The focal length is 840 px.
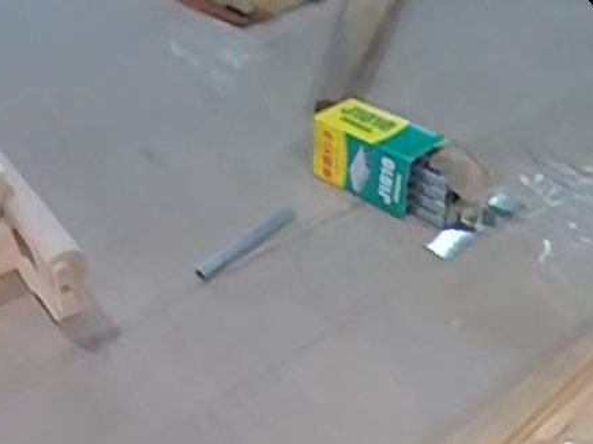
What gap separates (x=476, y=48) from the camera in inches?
38.86

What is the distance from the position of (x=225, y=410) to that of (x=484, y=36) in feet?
2.064

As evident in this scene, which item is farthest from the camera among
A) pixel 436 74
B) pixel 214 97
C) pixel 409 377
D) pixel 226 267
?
pixel 214 97

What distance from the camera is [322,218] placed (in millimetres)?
766

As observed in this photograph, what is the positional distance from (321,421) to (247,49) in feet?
1.919

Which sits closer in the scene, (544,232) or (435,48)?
(544,232)

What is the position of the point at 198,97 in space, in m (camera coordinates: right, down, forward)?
(-0.122, -0.154, 1.034)

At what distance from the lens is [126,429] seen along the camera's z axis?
554 millimetres

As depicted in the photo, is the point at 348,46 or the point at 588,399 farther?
the point at 348,46

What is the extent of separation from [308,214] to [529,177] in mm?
207

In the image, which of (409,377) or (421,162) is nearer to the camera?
(409,377)

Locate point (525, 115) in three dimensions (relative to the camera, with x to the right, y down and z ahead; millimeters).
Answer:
(237, -111, 874)

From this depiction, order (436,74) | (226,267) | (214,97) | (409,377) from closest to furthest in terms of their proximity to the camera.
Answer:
(409,377), (226,267), (436,74), (214,97)

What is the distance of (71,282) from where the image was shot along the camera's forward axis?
633 millimetres

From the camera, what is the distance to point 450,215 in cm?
72.8

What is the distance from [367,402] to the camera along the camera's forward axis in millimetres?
584

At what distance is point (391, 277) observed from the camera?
0.688 m

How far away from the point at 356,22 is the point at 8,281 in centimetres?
55.5

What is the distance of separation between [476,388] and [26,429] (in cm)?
30.5

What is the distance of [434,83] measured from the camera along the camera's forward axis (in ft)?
3.025

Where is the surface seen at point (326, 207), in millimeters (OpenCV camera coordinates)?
(28, -13, 777)

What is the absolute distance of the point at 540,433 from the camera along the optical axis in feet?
2.058

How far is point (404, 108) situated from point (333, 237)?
0.211m
